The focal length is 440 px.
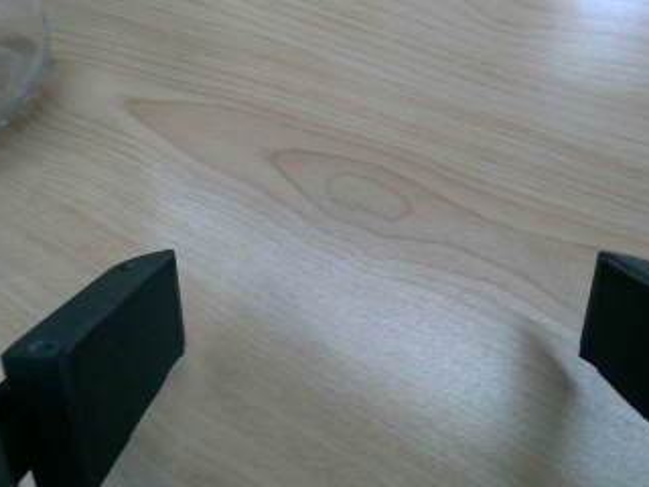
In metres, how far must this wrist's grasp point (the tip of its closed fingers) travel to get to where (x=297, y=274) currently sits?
0.022

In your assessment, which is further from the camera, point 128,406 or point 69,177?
point 69,177

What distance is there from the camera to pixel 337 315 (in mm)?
113

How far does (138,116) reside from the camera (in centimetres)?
15.0

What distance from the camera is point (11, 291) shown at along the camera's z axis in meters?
0.122

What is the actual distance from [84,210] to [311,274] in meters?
0.072

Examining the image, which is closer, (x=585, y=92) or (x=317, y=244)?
(x=317, y=244)

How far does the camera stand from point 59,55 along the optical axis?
16.7 centimetres

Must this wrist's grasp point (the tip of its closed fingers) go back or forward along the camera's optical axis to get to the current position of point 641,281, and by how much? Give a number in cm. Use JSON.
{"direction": "back", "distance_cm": 3.9}

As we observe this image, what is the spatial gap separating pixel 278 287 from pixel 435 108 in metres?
0.080

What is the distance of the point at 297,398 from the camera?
0.341 ft

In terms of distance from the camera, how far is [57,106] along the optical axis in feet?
0.507

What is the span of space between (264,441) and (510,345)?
0.206 feet

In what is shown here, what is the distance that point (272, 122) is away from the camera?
14.6 centimetres

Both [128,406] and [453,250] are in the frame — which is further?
[453,250]

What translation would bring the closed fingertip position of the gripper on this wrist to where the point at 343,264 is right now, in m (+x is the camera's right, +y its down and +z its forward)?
(-0.008, -0.003, 0.008)

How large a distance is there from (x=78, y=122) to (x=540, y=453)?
166 mm

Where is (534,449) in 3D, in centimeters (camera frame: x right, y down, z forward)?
(4.7, 4.6, 9.5)

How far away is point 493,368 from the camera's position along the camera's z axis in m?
0.104

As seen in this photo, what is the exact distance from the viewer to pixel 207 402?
0.343ft

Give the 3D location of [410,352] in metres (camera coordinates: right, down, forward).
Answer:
(0.021, 0.027, 0.108)

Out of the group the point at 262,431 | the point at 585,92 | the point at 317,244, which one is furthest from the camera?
the point at 585,92

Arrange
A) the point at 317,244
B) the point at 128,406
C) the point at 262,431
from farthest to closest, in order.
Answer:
the point at 317,244, the point at 262,431, the point at 128,406

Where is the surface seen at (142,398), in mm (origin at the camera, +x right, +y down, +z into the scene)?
(-31, 26, 76)

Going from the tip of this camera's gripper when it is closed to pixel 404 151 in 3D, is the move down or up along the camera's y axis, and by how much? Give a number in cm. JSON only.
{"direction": "up", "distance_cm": 3.8}
